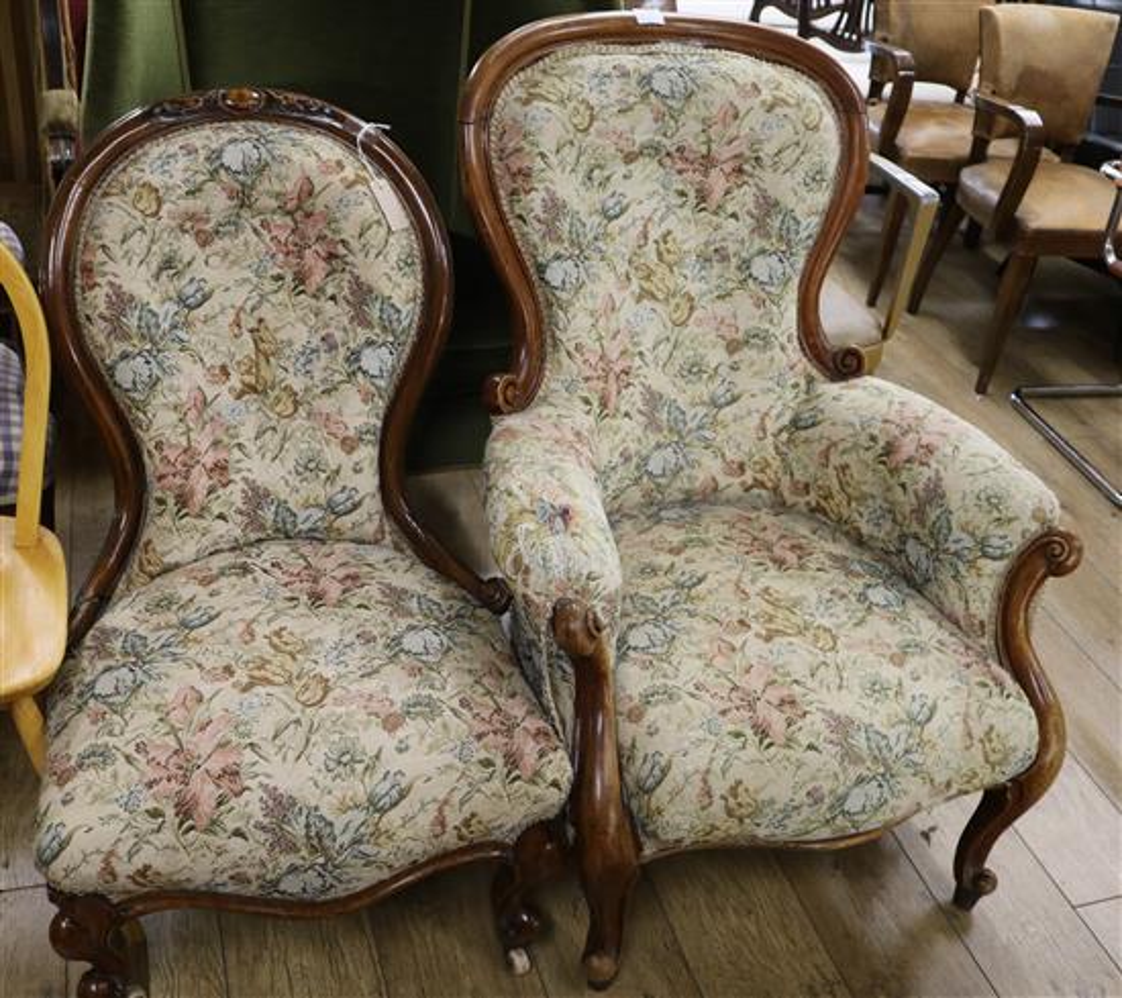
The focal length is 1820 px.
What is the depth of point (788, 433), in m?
2.32
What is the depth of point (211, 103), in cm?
202.9
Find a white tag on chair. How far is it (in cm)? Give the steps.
Pixel: (382, 184)
Endpoints: (364, 125), (396, 231)
Size in pixels = sqrt((396 - 364)**2 + (231 - 125)**2) = 111 px
Actual size ~ 12.6 cm
Distance = focal length * actual size / size in pixels = 1820 * 12.6 / 111 = 206.6 cm
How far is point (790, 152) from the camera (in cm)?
221.9
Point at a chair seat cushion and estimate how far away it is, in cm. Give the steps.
Pixel: (290, 729)
Endpoints: (49, 762), (531, 696)
Size in pixels = sqrt((531 - 49)**2 + (762 - 696)**2) = 486 px
Actual size ~ 50.8 cm
Distance = focal length * actual size / size in pixels = 1820 * 50.8 / 486 = 190.2 cm
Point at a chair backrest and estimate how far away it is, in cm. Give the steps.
Pixel: (245, 323)
Endpoints: (237, 543), (253, 90)
Size in pixels = sqrt((253 - 237)**2 + (543 - 90)**2) = 453 px
Actual size ~ 51.7 cm
Distance = focal length * actual size / size in pixels = 1820 * 51.7 / 453 = 207.7 cm
